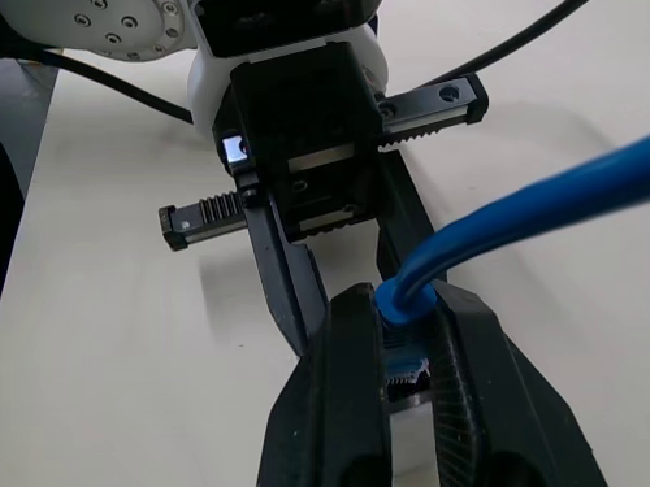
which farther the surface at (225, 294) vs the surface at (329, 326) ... the surface at (225, 294)
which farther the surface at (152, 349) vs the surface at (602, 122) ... the surface at (602, 122)
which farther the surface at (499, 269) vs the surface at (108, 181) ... the surface at (108, 181)
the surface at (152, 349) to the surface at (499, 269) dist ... 12.6 centimetres
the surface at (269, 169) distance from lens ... 13.2 centimetres
